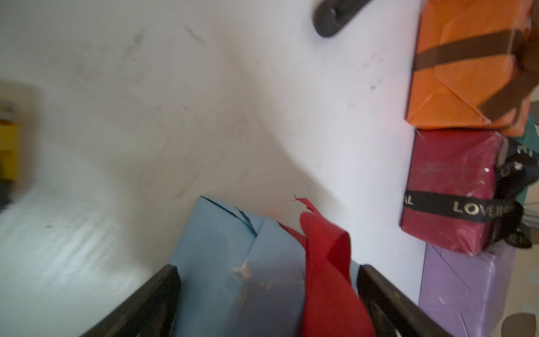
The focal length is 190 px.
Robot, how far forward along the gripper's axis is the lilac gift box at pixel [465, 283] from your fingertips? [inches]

4.5

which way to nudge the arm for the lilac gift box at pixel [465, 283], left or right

right

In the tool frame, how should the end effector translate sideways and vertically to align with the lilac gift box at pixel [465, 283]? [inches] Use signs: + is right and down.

11.6, 7.2

